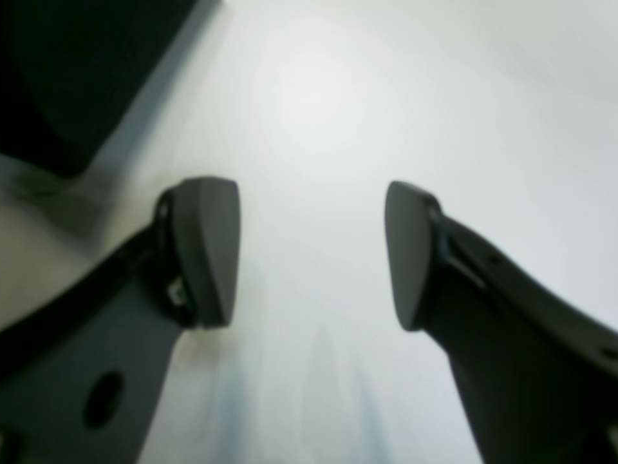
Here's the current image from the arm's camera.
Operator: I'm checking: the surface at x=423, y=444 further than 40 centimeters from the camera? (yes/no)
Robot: No.
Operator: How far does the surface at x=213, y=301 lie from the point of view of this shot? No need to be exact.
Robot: 9 centimeters.
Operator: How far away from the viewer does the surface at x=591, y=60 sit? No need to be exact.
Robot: 21 centimeters.
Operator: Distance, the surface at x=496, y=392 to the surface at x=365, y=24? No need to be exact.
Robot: 20 centimeters.
